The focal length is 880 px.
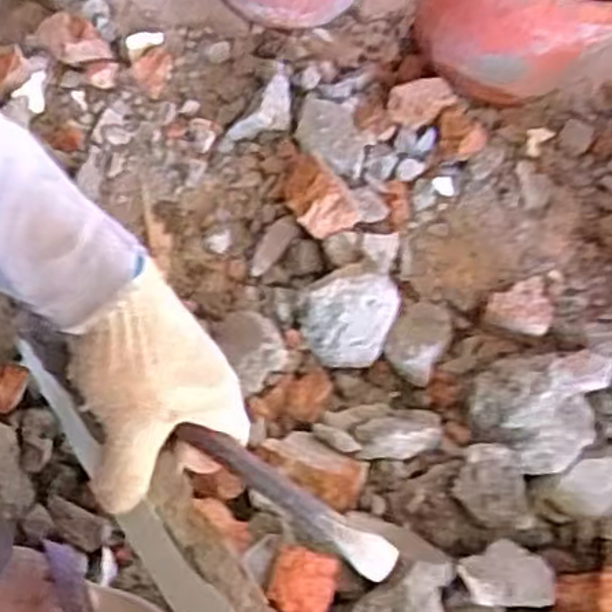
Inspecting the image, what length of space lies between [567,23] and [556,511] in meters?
0.388

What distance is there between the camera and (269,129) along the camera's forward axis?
0.818m

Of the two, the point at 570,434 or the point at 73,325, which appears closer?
the point at 73,325

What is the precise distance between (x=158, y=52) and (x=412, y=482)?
46.6cm

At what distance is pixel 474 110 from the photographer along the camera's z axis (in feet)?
2.774

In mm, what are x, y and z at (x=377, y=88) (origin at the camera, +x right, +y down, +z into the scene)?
(68, -212, 859)

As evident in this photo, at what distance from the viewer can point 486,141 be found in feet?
2.779

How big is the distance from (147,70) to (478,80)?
1.021 ft

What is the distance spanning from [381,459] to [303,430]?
64 millimetres

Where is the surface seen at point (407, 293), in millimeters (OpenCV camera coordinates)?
(87, -12, 783)

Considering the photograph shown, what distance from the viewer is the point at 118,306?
41.6 centimetres

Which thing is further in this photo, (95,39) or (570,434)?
(95,39)

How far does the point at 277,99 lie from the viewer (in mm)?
822

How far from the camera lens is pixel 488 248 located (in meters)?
0.817

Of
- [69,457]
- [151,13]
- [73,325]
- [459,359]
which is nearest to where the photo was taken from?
[73,325]

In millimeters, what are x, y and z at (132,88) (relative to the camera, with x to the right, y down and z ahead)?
(-170, -214, 837)

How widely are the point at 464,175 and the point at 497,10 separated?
155mm

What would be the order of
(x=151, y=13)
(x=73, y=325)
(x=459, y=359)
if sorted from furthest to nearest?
(x=151, y=13), (x=459, y=359), (x=73, y=325)

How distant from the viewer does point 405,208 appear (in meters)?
0.813

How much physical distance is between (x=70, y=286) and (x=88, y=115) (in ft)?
1.546

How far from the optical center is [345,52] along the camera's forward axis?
0.893 m

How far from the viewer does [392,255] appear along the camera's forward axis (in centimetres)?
79.1

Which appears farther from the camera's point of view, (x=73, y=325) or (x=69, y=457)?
(x=69, y=457)
